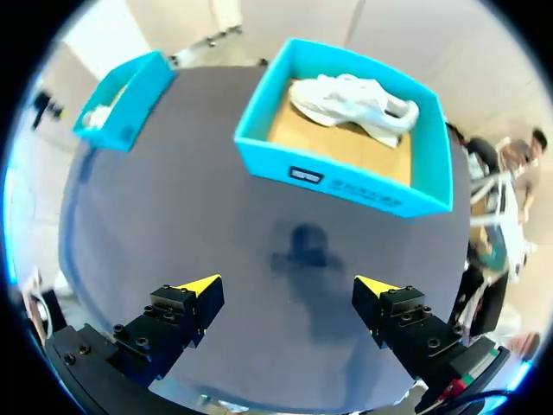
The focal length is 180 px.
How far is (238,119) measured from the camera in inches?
14.74

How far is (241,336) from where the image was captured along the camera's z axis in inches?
12.54

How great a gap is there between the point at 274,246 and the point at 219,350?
29.1cm

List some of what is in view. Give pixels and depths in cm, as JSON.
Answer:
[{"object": "box", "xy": [346, 185], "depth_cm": 28.0}]

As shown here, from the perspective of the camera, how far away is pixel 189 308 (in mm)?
70

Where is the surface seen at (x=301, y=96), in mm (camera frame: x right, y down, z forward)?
(26, -237, 316)

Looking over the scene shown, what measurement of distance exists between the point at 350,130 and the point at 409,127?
14.2 cm

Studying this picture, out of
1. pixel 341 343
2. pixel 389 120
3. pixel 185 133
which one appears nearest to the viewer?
pixel 389 120

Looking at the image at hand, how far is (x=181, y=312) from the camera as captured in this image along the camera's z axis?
0.06 meters

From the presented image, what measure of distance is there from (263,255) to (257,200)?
108 mm

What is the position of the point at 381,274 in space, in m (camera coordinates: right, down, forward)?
(0.202, 0.134, 0.343)

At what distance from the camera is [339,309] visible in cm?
33.3

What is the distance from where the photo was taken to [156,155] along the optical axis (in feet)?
1.18

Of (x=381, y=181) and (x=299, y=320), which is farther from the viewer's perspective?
(x=299, y=320)

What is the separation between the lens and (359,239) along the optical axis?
350 mm

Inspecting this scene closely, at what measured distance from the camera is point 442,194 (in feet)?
0.82

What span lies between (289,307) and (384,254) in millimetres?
229

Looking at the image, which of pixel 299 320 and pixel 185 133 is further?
pixel 185 133
